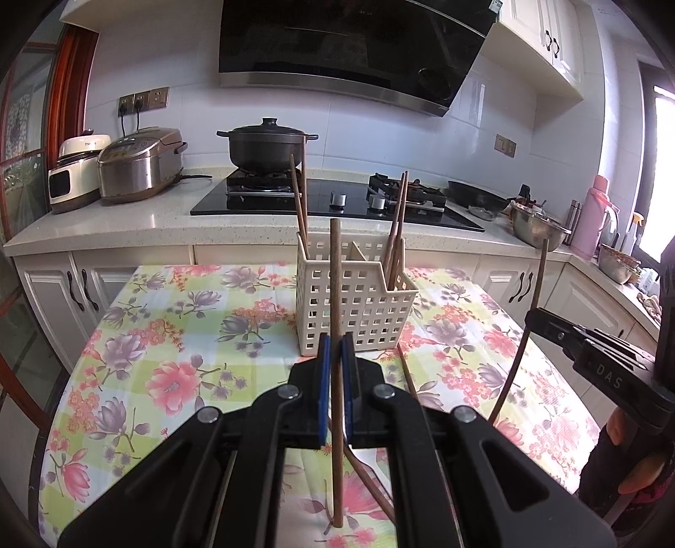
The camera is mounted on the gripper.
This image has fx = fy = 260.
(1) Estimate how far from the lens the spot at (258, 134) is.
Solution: 22.3in.
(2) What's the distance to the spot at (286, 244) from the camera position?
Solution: 19.8in.
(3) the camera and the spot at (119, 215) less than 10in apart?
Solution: No.
